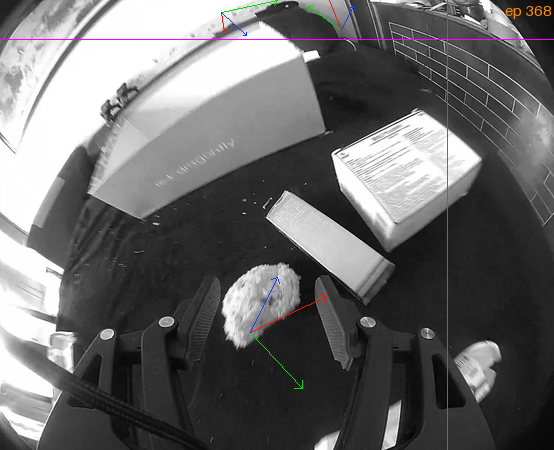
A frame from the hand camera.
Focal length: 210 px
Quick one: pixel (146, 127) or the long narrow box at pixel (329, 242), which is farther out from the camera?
The farther one is pixel (146, 127).
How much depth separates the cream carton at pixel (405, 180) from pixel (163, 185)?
Around 119 mm deeper.
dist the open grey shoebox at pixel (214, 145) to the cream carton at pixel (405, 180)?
Best guess: 166 mm.
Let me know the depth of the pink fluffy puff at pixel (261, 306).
Somewhere near 120 mm.
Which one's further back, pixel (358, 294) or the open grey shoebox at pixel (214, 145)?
My answer is the open grey shoebox at pixel (214, 145).
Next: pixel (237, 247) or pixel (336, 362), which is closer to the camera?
Closer: pixel (336, 362)
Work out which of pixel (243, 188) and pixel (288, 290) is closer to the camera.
Should be pixel (288, 290).
